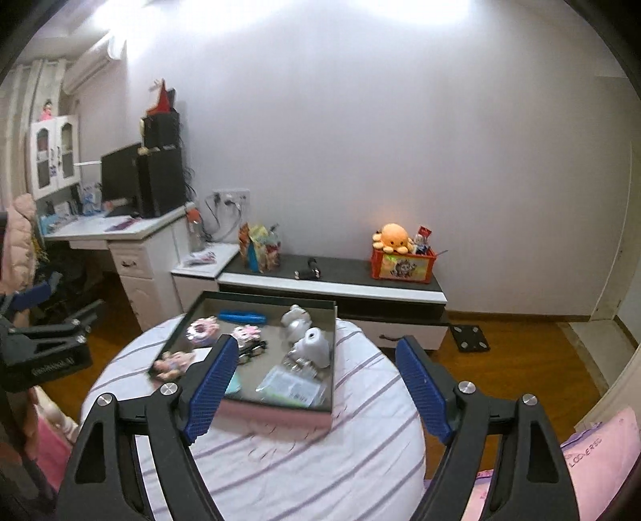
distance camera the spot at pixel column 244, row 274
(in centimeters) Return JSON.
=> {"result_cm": 126.9}
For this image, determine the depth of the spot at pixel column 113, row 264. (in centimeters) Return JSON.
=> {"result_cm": 180.2}
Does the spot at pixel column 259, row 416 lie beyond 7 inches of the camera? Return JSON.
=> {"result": true}
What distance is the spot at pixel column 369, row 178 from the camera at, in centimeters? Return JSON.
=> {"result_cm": 123.6}
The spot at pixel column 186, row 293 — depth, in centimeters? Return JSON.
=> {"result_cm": 127.6}
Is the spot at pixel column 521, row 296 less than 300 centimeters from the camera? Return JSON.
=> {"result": true}
